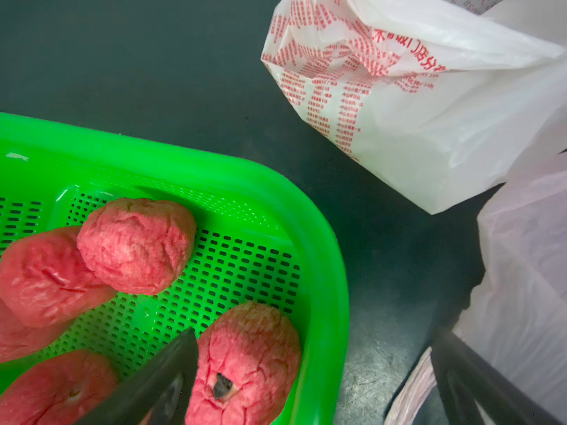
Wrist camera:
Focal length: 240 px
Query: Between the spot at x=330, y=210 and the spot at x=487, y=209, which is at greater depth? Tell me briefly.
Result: It would be the spot at x=330, y=210.
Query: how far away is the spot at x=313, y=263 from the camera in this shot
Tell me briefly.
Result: 4.4 in or so.
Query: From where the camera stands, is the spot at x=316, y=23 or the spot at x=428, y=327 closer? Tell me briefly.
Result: The spot at x=316, y=23 is in front.
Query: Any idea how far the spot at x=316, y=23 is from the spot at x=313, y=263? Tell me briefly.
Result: Looks like 4.9 in.
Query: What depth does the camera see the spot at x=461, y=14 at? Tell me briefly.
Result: It's 4.2 in away.
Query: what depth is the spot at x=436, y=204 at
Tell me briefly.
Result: It's about 5.1 in away.
